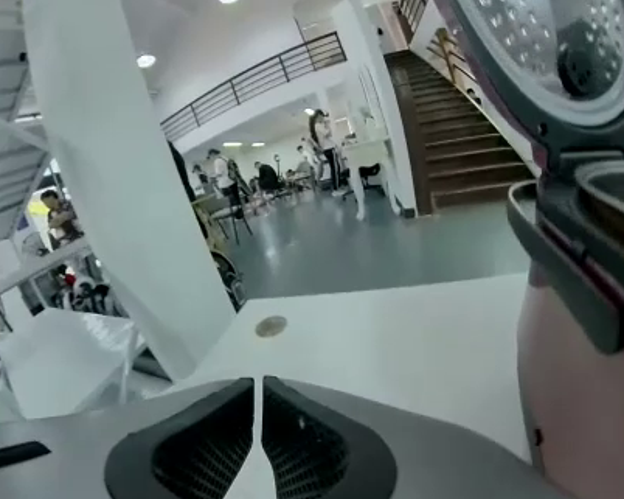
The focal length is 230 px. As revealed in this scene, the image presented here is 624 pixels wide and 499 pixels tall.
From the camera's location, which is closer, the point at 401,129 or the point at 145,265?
the point at 145,265

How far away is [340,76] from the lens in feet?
15.540

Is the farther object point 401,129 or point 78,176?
point 401,129

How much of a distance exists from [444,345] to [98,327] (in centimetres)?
134.0

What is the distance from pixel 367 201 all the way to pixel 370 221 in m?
0.809

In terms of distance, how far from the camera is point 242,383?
94mm

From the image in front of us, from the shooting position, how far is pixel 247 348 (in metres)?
0.347

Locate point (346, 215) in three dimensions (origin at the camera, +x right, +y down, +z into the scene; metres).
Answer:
(0.434, -0.420, 2.929)

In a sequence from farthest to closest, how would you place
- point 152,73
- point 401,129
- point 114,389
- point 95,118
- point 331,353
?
point 152,73 → point 401,129 → point 114,389 → point 95,118 → point 331,353

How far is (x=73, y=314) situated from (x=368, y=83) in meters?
3.294

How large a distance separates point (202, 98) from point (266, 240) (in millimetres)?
5013

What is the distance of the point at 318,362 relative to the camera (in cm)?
29.7

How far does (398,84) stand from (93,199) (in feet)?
7.425

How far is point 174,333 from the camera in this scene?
541 mm

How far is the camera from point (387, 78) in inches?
70.42

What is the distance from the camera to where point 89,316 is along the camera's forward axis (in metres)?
0.945

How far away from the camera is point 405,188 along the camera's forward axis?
2158mm

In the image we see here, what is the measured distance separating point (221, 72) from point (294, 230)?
504.8 cm

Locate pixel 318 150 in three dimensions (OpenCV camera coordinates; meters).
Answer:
(0.164, -1.771, 4.091)

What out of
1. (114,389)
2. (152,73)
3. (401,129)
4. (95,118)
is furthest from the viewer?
(152,73)

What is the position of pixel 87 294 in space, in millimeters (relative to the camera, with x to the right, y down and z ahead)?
(-1627, 319, 1205)

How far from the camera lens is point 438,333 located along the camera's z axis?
29.8 centimetres

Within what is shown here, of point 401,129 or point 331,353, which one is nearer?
point 331,353
